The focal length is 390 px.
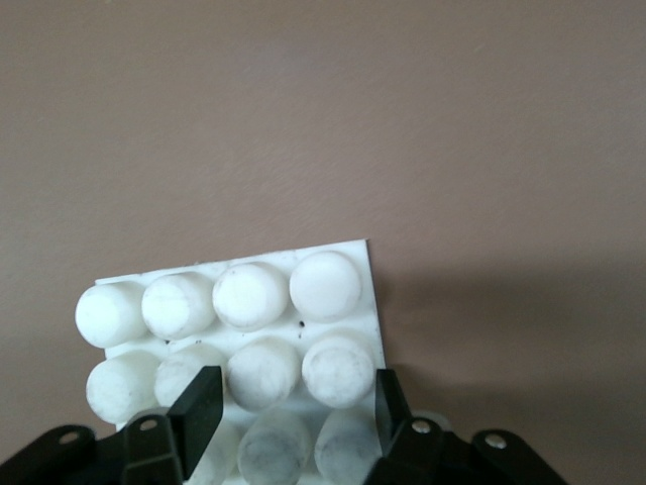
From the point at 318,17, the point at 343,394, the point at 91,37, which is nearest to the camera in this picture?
the point at 343,394

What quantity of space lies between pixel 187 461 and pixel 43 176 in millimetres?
161

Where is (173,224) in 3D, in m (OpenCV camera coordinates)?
(-0.071, -0.009, 0.181)

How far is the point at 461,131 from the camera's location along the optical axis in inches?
6.16

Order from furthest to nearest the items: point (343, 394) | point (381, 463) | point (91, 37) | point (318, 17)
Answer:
point (91, 37), point (318, 17), point (343, 394), point (381, 463)

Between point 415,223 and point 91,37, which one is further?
point 91,37

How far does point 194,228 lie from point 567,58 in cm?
16.9

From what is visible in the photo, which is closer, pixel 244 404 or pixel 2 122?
pixel 244 404

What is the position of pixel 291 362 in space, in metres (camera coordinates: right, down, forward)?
(-0.014, 0.047, 0.157)

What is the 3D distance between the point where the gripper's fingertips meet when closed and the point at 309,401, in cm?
0.7

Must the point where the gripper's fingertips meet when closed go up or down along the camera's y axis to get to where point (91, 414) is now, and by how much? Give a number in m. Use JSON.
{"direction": "down", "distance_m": 0.024}

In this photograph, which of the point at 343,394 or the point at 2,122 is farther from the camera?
the point at 2,122

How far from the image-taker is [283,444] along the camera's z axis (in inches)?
5.88

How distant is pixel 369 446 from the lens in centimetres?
14.6

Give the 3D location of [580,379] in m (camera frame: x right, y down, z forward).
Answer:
(0.097, 0.052, 0.148)

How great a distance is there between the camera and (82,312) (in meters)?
0.161

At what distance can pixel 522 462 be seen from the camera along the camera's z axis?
0.316 feet

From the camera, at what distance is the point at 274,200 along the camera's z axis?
6.76 inches

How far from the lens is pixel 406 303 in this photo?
160 mm

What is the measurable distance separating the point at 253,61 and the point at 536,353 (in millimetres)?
170

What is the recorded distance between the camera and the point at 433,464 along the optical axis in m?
0.096

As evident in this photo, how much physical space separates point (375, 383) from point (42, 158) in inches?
7.67

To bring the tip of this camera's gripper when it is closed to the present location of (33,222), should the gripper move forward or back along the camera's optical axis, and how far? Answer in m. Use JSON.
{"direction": "forward", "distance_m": 0.033}

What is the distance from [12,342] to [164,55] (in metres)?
0.163

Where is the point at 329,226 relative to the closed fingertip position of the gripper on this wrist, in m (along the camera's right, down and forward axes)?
(0.012, -0.067, 0.003)

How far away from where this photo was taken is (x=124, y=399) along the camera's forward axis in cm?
15.9

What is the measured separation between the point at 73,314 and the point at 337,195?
0.472ft
